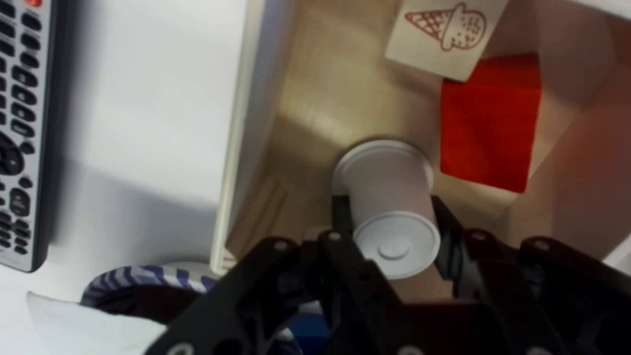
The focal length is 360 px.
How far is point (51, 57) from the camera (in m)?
0.16
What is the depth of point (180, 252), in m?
0.25
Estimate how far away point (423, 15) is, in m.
0.12
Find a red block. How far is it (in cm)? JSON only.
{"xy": [489, 105], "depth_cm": 13.4}
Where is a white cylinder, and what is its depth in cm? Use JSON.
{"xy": [384, 174], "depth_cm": 16.1}
